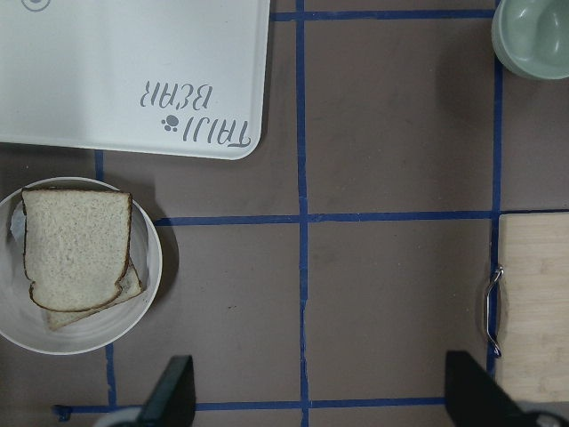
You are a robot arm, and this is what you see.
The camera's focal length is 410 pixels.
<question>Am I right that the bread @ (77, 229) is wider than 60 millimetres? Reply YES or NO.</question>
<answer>YES</answer>
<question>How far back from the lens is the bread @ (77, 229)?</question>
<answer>It's roughly 460 millimetres from the lens.</answer>
